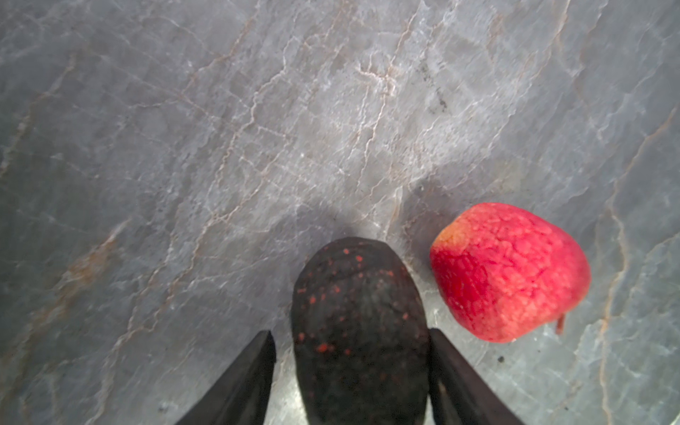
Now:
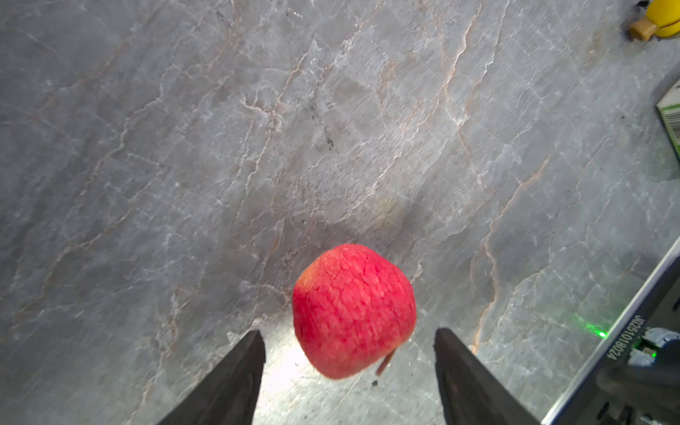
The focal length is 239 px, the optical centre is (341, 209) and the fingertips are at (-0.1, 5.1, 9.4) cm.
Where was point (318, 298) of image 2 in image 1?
[483, 252]
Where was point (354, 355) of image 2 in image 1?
[544, 309]
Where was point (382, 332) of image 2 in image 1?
[573, 282]
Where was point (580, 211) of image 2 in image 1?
out of view
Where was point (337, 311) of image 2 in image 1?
[514, 263]
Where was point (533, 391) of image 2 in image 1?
[674, 374]
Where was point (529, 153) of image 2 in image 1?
[653, 102]
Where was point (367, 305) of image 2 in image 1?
[551, 255]
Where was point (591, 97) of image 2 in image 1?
out of view
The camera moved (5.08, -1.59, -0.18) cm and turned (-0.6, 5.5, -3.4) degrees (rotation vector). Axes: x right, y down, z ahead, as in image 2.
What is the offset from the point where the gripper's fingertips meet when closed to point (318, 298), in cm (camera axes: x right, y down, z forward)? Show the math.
In image 1: (483, 252)
Lens distortion: small
Corrected for the turn = (483, 252) rotated by (0.6, -5.5, 3.4) degrees = (451, 255)
Shift in x = 451 - 318 = 133 px
Pixels from centre = 451 - 341 = 110 px
Depth = (focal length × move right - pixels from centre × move ahead) / shift = (239 × 5.08 - 110 × (-0.18)) / 133 = (1214.12 - (-19.8)) / 133 = 1233.92 / 133 = 9.3 cm
Right of the camera ≈ -0.9 cm
Down from the camera ≈ 3.2 cm
Offset = (right, down, depth) - fingertips = (-0.9, 3.2, 9.3) - (-0.1, 5.1, 9.4) = (-0.8, -1.9, -0.1) cm
Between the fingers? maybe
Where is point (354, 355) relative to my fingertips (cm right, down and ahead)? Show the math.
In image 1: (544, 309)
Lens distortion: small
Corrected for the turn = (544, 309) rotated by (0.6, -5.5, 3.4) degrees = (501, 310)
Shift in x = 501 - 354 = 147 px
Pixels from centre = 501 - 341 = 160 px
Depth = (focal length × move right - pixels from centre × move ahead) / shift = (239 × 5.08 - 160 × (-0.18)) / 147 = (1214.12 - (-28.8)) / 147 = 1242.92 / 147 = 8.5 cm
Right of the camera ≈ 0.4 cm
Down from the camera ≈ 4.8 cm
Offset = (right, down, depth) - fingertips = (0.4, 4.8, 8.5) - (-0.1, 5.1, 9.4) = (0.5, -0.3, -0.9) cm
Between the fingers? yes
